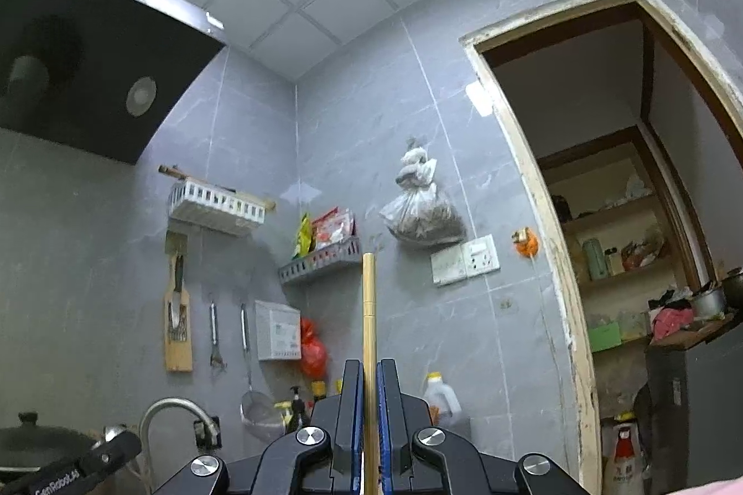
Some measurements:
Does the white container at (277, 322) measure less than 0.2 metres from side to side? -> yes
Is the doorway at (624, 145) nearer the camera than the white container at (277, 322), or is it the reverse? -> the white container
